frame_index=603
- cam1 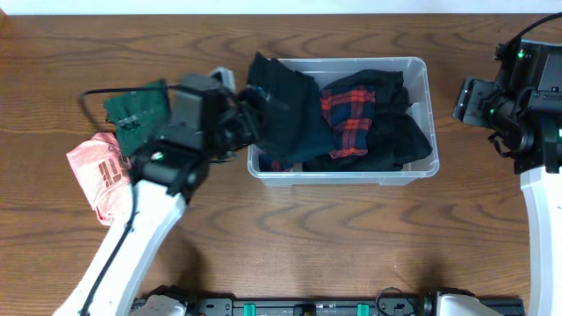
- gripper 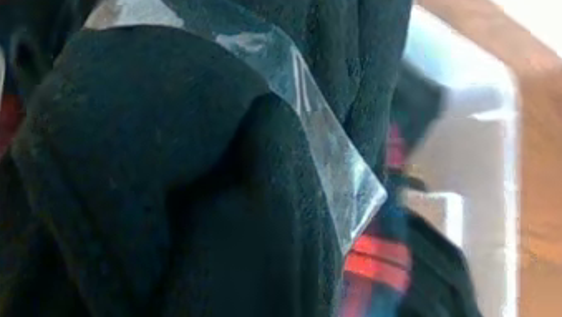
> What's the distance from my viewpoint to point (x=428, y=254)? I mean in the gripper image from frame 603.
Its depth is about 36.5 centimeters.
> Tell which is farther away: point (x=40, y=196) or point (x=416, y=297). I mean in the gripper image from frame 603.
Point (x=416, y=297), I'd say.
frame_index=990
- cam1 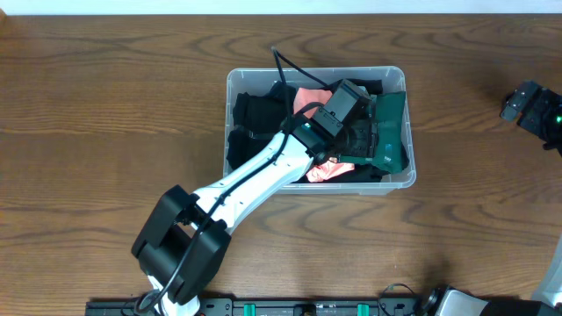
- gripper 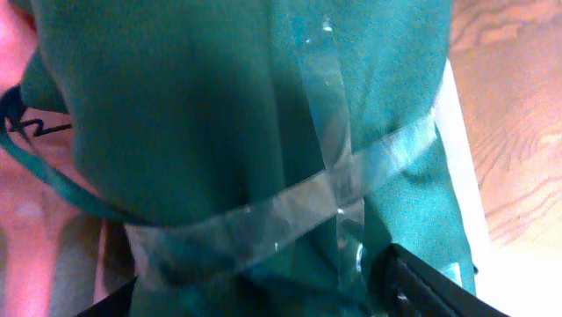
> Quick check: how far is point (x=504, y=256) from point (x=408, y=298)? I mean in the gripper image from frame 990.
approx 43.2 centimeters
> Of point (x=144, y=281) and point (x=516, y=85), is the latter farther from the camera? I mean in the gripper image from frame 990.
Yes.
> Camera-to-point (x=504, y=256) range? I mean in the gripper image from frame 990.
It's 39.5 centimeters away.
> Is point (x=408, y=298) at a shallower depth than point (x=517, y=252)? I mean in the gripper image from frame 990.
Yes.
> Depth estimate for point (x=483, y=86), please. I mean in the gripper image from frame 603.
Roughly 43.2 centimeters from the viewpoint.
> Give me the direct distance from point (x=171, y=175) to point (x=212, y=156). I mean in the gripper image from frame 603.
That's roughly 0.8 centimeters.
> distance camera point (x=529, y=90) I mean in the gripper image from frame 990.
About 43.8 centimeters.
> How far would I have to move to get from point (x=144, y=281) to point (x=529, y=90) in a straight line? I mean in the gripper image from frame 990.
Close to 57.3 centimeters.
